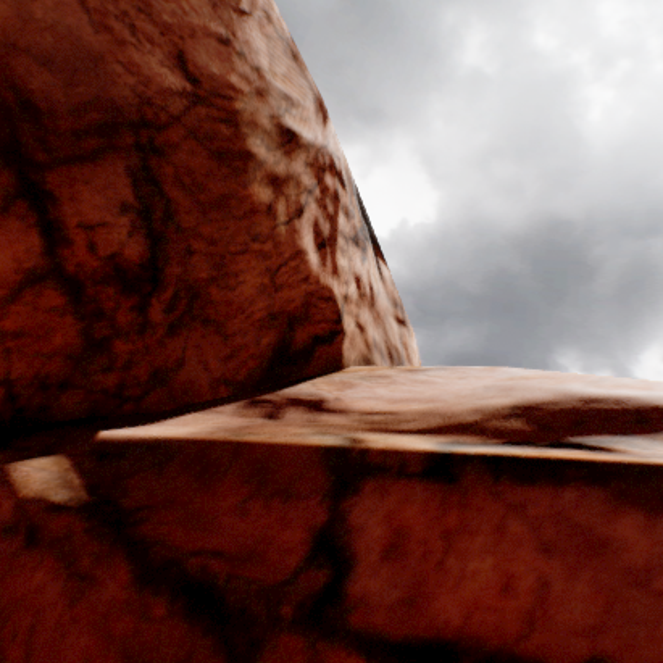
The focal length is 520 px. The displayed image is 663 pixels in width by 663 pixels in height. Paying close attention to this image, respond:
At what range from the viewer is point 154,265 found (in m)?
5.79

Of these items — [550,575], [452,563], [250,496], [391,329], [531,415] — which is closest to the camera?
[550,575]

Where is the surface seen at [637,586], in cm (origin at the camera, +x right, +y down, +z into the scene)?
(158, 130, 275)

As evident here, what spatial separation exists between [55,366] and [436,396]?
4.08 m

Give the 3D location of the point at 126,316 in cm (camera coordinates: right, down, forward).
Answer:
(-219, -18, 562)

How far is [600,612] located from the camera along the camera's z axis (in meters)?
2.74

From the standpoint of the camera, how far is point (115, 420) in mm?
5583

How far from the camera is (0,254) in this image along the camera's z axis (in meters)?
4.91

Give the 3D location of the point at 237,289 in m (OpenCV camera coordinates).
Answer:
(-1.18, -0.56, 6.58)

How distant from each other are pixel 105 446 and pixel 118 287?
1661mm

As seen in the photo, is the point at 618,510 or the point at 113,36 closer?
the point at 618,510

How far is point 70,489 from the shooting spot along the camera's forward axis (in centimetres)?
421

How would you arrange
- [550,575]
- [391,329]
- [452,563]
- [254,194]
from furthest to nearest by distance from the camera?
[391,329]
[254,194]
[452,563]
[550,575]

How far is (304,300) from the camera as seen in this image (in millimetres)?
7285

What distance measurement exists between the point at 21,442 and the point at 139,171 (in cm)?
284

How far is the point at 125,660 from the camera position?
3.25m

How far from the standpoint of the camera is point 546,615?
2813 millimetres

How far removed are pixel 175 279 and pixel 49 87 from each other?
2.28 m

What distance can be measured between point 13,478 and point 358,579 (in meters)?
2.88

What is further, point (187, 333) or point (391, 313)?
point (391, 313)

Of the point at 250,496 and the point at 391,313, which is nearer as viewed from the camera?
the point at 250,496

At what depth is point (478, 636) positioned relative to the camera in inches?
113

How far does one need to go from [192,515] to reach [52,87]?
421 centimetres
